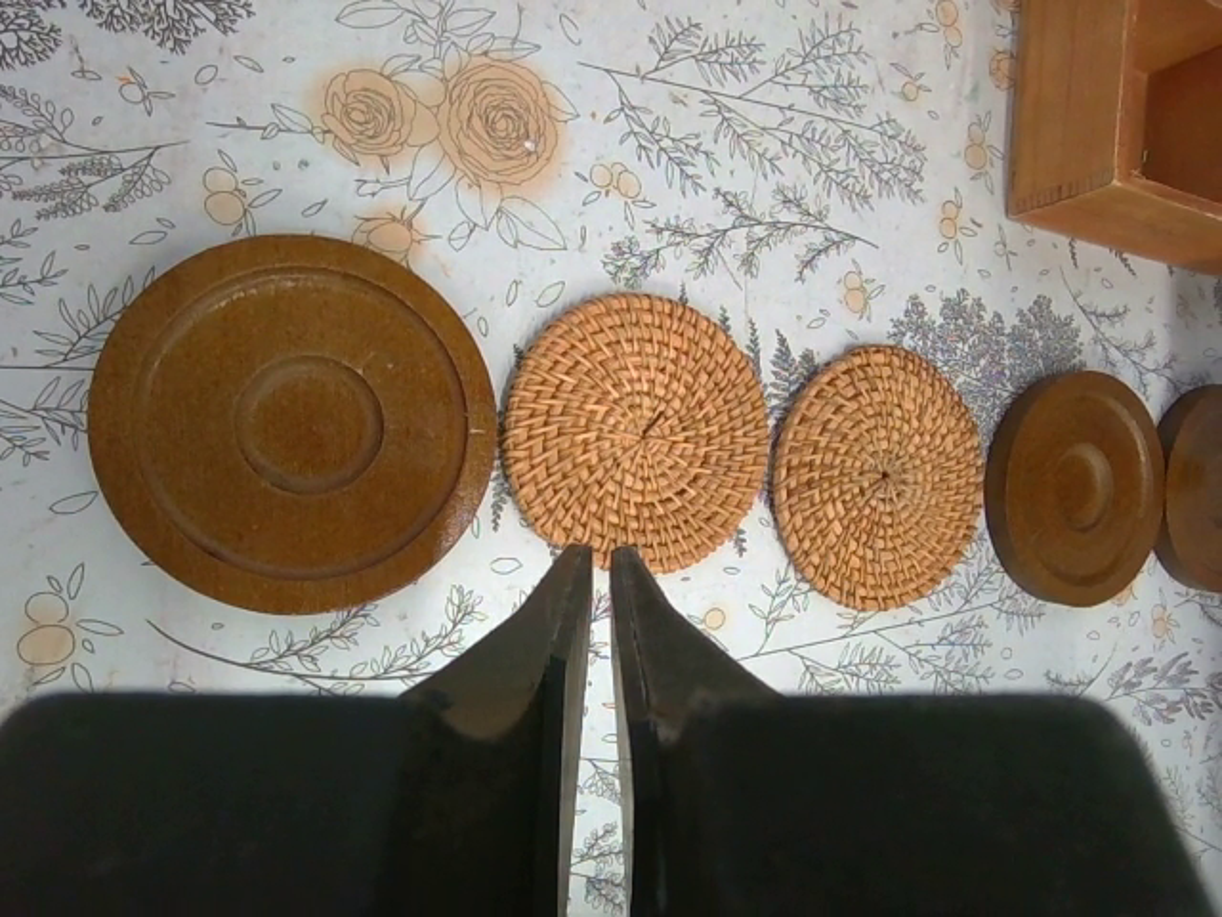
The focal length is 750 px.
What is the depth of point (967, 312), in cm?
32.2
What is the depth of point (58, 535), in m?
0.20
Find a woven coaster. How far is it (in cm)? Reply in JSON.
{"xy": [638, 415], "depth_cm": 25.7}
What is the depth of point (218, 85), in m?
0.21
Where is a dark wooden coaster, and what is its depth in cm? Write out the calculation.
Location: (294, 409)
Opposite edges: (293, 237), (293, 612)
Apparent span = 612 − 237 = 375 px
True span ≈ 10.7 cm
Distance from the camera = focal length × true span / apparent span = 750 × 10.7 / 375 = 21.4 cm
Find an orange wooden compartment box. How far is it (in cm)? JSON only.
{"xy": [1117, 106], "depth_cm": 28.6}
